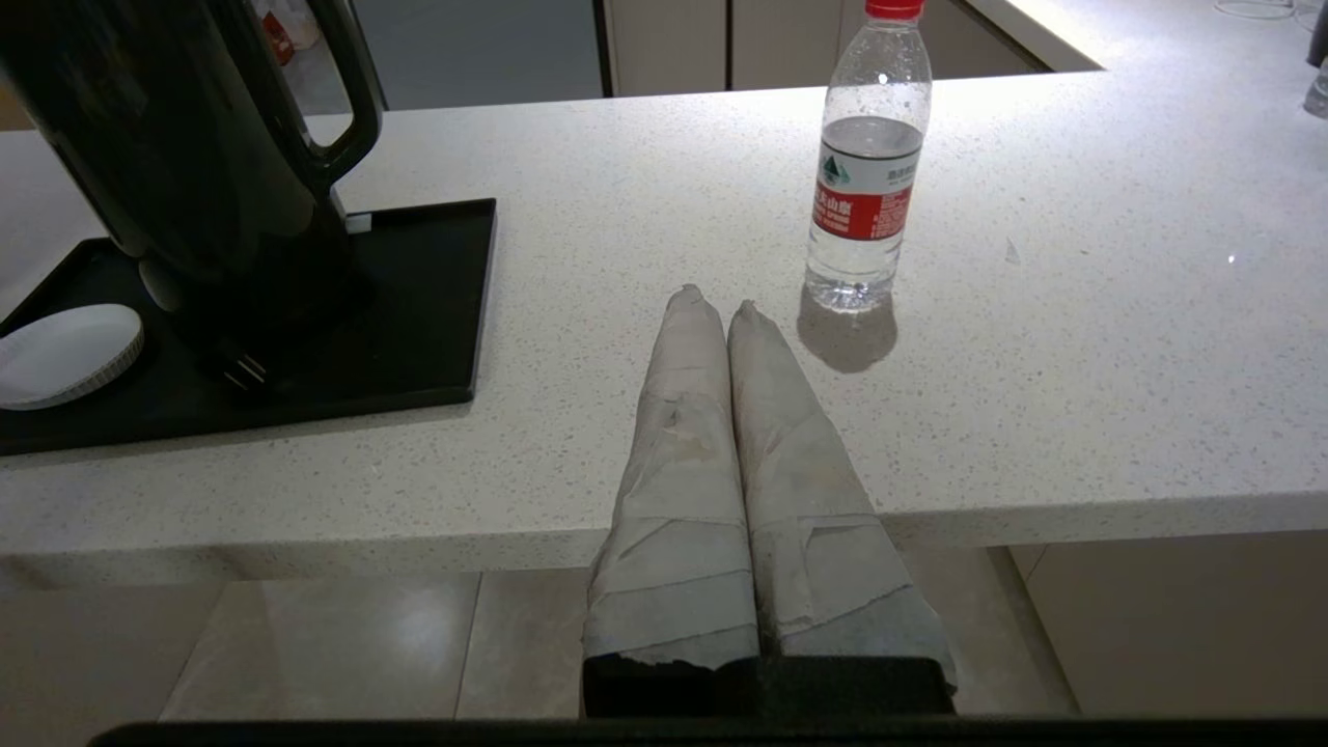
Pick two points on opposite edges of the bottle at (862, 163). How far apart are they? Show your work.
Real size ~ 6.1 cm
Edges: (818, 158), (916, 169)
Apparent size = sqrt((916 - 818)**2 + (169 - 158)**2) = 99 px
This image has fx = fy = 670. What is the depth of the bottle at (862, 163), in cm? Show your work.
Distance = focal length * real size / apparent size = 670 * 6.1 / 99 = 41.3 cm
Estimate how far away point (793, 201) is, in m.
0.597
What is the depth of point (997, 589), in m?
1.158
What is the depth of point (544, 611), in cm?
123.3
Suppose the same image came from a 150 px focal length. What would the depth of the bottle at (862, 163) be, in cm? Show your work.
Distance = focal length * real size / apparent size = 150 * 6.1 / 99 = 9.2 cm
